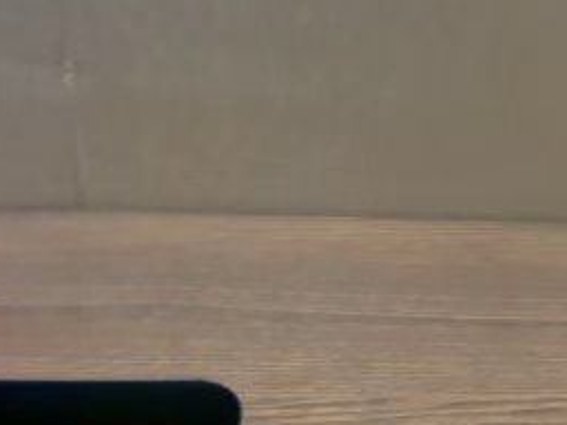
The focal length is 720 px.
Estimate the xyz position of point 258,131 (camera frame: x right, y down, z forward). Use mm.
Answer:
(-18, -67, 610)

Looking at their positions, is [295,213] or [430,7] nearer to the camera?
[430,7]

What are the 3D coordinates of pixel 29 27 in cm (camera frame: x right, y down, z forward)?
(-18.8, -13.9, 58.3)

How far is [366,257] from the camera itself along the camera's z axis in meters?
0.559

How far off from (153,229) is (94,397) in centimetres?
27.2

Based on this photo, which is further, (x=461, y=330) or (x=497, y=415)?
(x=461, y=330)

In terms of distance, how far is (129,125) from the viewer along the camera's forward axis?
2.013 feet

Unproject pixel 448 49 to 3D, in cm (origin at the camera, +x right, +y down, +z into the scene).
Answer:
(13.3, -13.1, 57.1)

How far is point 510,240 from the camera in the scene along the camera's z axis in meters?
0.588

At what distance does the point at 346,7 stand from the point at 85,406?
356mm

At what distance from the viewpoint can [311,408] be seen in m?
0.394

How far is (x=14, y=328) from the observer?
475 millimetres

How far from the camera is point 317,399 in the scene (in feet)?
1.311

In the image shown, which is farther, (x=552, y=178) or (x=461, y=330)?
(x=552, y=178)

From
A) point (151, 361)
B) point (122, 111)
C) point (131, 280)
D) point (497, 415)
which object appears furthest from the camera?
point (122, 111)

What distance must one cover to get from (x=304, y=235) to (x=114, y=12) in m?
0.224

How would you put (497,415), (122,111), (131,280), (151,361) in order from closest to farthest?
(497,415) → (151,361) → (131,280) → (122,111)

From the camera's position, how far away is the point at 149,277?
53.6 centimetres

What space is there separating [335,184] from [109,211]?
19.5 centimetres

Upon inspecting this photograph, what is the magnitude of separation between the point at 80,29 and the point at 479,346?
1.250ft

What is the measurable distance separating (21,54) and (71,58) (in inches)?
1.49

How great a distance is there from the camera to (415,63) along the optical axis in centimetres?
57.7

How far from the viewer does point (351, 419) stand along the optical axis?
15.14 inches
